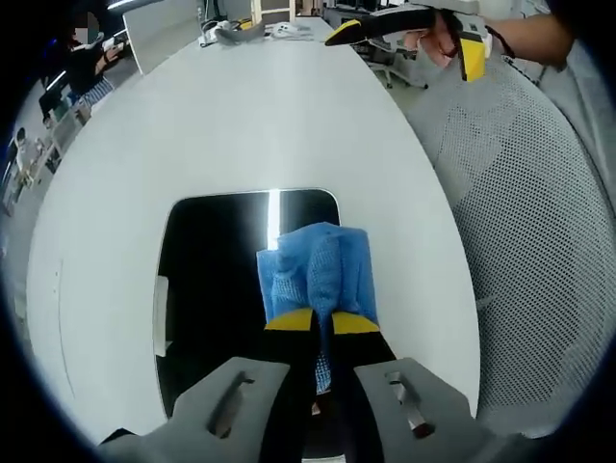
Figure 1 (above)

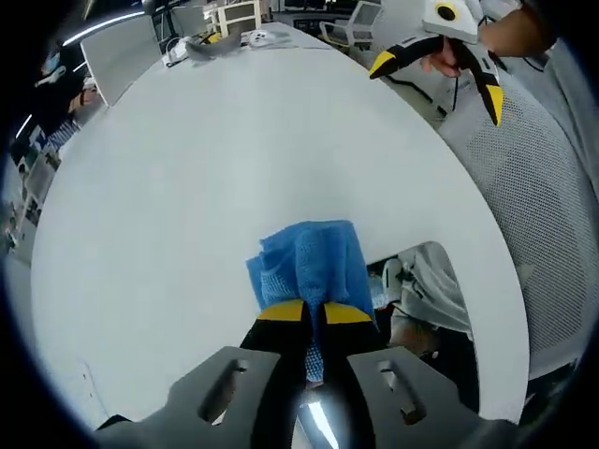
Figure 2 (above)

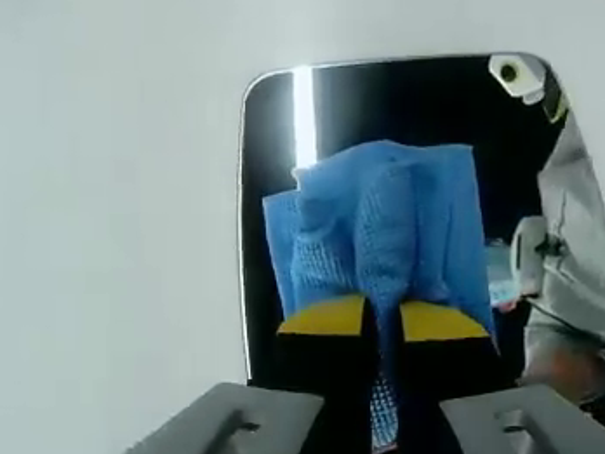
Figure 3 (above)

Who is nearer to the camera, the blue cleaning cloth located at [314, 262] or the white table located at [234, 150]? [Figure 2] blue cleaning cloth
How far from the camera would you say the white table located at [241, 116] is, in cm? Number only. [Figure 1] 23.2
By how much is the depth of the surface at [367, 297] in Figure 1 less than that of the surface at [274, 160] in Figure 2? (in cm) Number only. 7.8
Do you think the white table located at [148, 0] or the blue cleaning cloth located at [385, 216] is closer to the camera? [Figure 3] blue cleaning cloth
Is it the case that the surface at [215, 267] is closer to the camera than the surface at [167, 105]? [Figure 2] yes
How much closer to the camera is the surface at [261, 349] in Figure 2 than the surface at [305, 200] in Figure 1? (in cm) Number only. 10.2
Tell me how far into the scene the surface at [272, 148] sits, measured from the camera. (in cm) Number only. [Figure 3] 16.2
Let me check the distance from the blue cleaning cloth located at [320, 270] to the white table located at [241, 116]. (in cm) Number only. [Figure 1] 23.3
